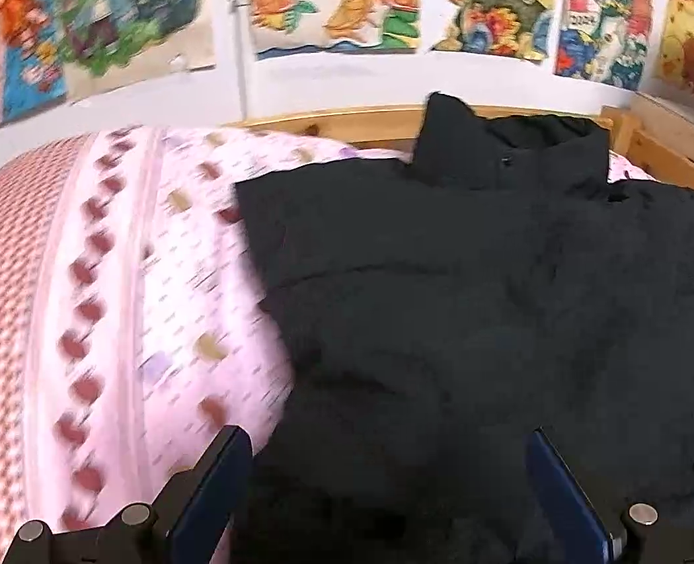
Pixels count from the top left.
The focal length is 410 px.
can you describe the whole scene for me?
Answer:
a dark high-collared garment lies across a bed covered in pink and white bedding with a red heart-like pattern. behind it there's a wooden bed frame and a white wall with colorful cartoon-style pictures on it. two dark gripper fingers reach in from the bottom edge.
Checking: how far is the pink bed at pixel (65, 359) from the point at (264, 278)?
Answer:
approx. 0.128 metres
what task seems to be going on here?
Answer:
handling or folding a garment
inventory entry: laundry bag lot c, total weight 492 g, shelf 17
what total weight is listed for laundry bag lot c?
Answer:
the listed total weight is 492 g.
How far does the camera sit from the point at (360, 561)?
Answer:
approx. 0.153 metres
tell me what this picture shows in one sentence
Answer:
a black garment with a high collar is spread out on a bed with pink patterned bedding, with two gripper fingers at the bottom of the view.
